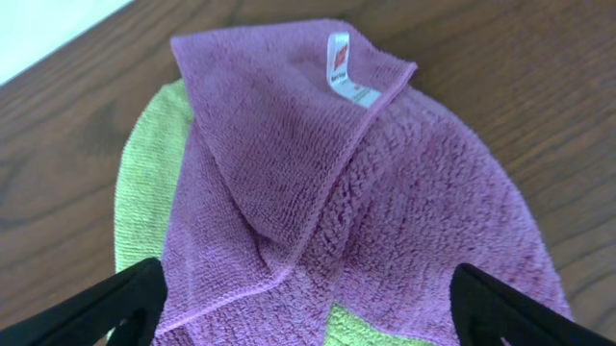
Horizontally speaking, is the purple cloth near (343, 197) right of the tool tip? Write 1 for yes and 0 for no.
1
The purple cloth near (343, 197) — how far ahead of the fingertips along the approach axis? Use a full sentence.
In the pointing direction, the distance still to close between the jaws and the purple cloth near (343, 197) is 0.03 metres.
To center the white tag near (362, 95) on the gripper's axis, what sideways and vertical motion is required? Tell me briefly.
You'd move 0.02 metres right and 0.04 metres up.
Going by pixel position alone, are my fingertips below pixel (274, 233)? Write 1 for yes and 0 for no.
1.
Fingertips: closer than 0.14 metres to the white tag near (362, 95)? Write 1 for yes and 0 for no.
1
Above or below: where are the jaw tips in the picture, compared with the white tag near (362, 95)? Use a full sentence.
In the picture, the jaw tips are below the white tag near (362, 95).
